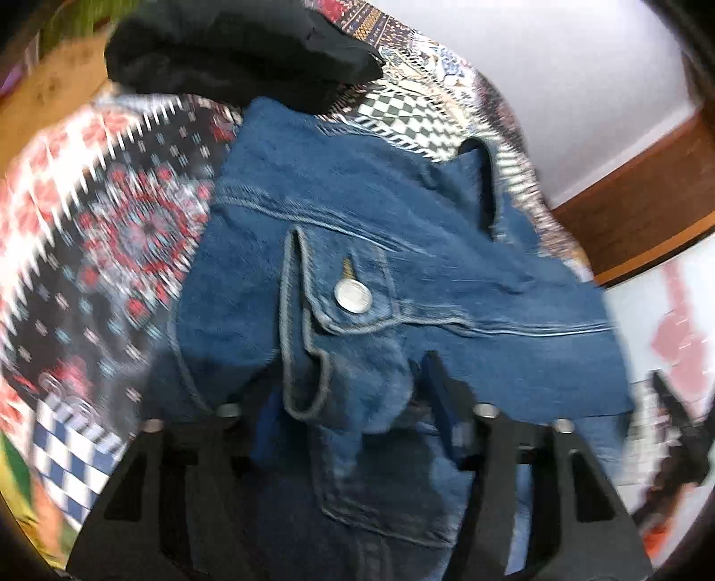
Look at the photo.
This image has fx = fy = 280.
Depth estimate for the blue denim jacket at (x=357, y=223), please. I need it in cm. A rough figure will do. Roughly 17 cm
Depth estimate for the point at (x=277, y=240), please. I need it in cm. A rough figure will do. Roughly 14 cm
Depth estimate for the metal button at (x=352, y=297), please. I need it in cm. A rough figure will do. Roughly 13 cm
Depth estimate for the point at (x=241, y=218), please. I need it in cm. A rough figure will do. Roughly 13 cm
